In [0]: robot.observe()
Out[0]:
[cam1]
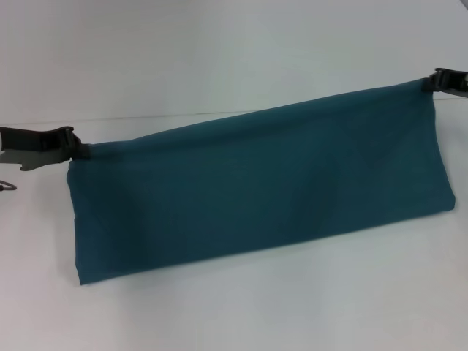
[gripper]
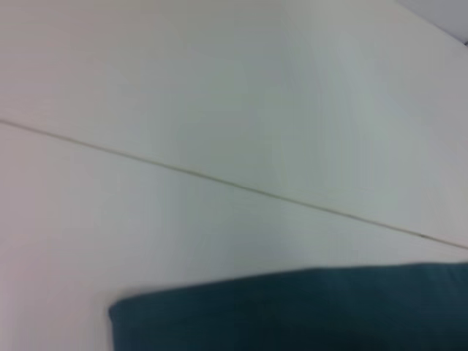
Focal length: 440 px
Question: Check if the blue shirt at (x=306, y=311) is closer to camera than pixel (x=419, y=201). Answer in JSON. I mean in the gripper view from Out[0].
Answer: {"value": true}

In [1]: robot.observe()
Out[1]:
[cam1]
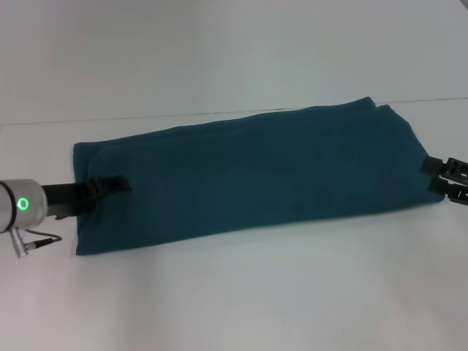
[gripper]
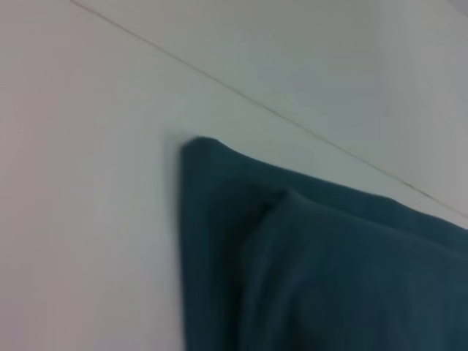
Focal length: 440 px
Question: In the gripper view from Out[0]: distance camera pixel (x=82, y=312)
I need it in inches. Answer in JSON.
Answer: {"value_in": 10.0}

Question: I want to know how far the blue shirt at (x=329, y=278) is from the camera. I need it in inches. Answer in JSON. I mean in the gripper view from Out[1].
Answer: {"value_in": 9.7}

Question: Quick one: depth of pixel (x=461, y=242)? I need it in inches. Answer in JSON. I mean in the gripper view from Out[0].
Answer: {"value_in": 20.7}

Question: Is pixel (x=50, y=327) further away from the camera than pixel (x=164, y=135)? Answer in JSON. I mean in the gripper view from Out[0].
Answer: {"value": false}

